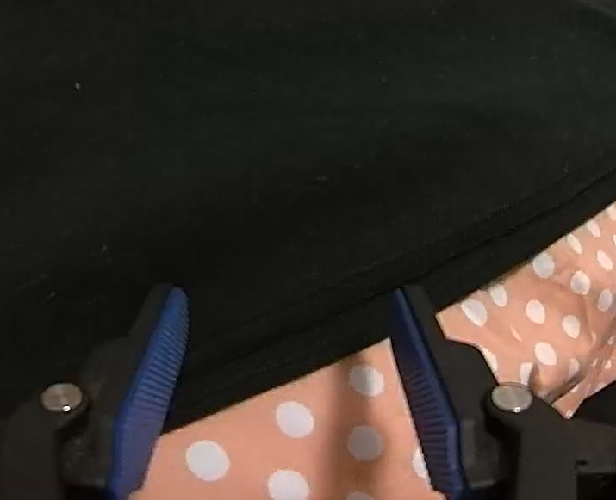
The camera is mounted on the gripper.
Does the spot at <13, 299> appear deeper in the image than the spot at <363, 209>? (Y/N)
N
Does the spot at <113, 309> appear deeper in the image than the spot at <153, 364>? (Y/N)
Y
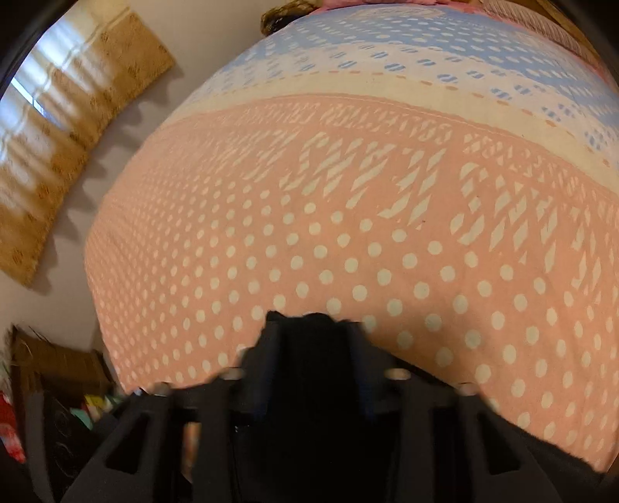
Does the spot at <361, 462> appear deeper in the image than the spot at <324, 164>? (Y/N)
N
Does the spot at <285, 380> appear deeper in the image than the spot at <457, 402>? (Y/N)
Y
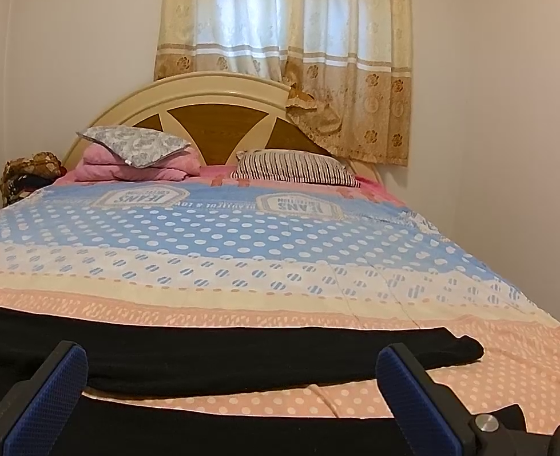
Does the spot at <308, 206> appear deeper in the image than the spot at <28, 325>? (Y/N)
Y
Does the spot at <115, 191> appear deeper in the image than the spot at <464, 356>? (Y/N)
Y
